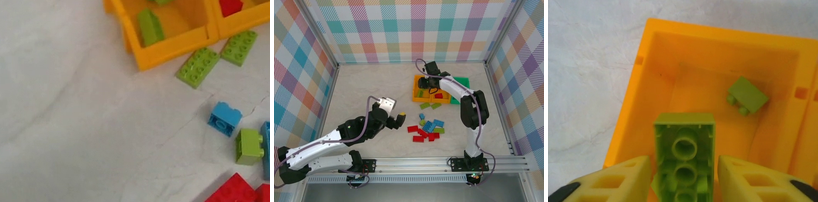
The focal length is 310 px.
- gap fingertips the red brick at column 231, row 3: 0.422m
